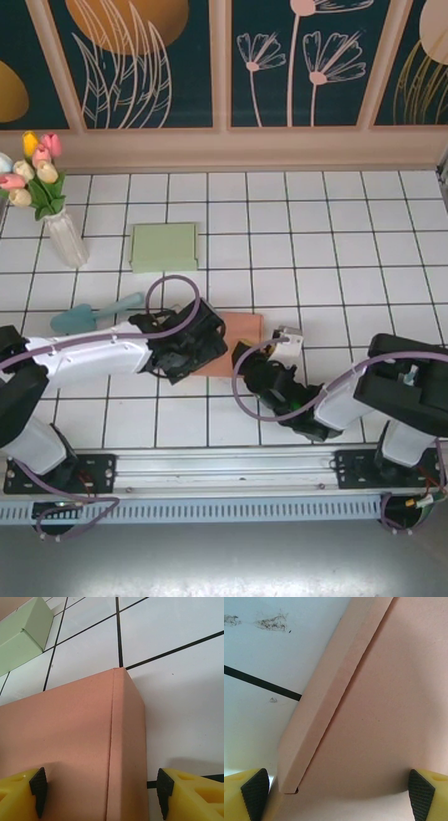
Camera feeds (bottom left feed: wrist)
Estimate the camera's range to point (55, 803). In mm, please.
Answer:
About 85 millimetres.
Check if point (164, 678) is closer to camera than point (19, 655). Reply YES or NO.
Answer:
YES.
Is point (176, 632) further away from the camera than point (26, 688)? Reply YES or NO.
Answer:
NO.
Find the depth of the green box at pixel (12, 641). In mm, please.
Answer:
About 252 millimetres.
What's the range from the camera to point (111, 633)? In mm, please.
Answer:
About 210 millimetres.
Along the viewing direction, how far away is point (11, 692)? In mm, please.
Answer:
About 254 millimetres.
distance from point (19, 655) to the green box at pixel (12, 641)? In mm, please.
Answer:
About 24 millimetres.
